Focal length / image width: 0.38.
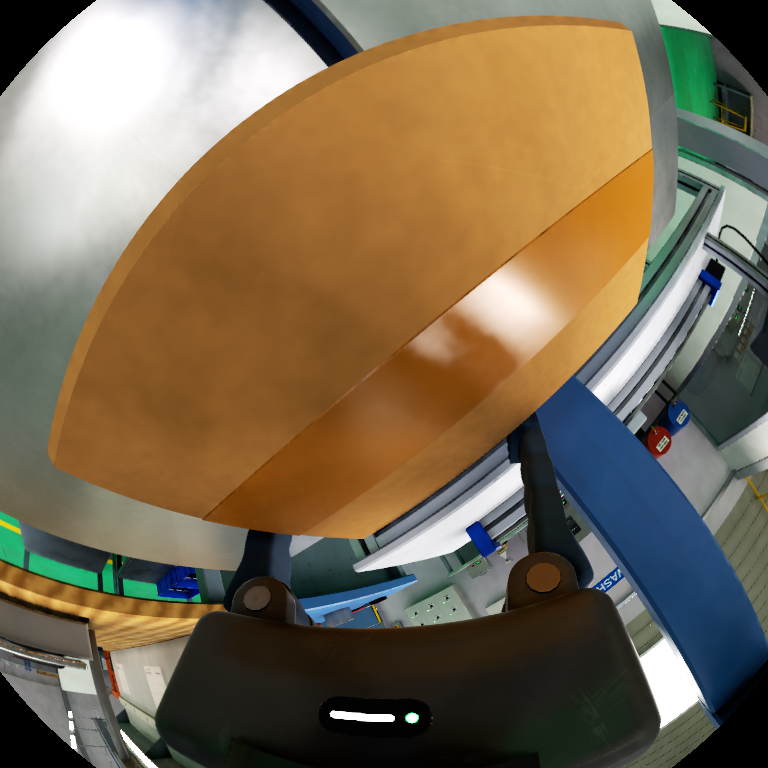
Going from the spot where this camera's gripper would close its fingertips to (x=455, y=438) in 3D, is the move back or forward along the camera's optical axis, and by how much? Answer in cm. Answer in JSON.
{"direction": "back", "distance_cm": 7.7}

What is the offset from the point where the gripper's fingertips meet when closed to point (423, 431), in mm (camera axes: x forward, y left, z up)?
(-91, -2, 13)

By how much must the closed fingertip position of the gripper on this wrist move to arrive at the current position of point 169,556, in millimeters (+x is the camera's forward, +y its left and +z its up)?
(77, 285, -194)

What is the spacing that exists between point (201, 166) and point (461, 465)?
0.419ft

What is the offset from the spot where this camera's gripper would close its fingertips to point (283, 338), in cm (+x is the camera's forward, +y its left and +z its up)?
(-12.9, 2.7, 3.4)

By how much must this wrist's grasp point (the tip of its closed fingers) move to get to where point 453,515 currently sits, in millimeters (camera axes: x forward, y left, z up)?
(277, -109, -199)

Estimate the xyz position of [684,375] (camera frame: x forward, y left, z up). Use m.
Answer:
(2.215, -3.768, 0.107)

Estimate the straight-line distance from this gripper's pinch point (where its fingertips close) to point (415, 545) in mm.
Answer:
433

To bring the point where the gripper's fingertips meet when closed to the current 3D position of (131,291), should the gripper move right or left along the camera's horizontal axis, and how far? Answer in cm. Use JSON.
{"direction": "left", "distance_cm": 4.5}

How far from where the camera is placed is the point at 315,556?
0.818 metres

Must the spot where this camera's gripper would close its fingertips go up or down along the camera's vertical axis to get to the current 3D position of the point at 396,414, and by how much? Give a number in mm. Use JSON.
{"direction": "up", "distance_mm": 19}

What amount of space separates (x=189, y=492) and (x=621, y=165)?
0.151m

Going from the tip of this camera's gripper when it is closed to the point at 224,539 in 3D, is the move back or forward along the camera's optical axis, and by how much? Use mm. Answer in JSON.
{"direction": "forward", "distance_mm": 97}

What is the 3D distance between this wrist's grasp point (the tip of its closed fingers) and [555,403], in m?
0.162

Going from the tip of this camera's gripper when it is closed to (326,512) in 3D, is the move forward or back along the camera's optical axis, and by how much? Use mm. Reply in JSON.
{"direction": "back", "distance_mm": 82}

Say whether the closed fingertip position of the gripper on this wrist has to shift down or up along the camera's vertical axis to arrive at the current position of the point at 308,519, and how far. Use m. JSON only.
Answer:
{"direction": "down", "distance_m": 0.021}

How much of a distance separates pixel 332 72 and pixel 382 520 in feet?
0.479

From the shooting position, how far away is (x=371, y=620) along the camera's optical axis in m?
3.504

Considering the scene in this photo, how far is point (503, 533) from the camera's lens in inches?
23.76

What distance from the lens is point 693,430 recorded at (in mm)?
2328
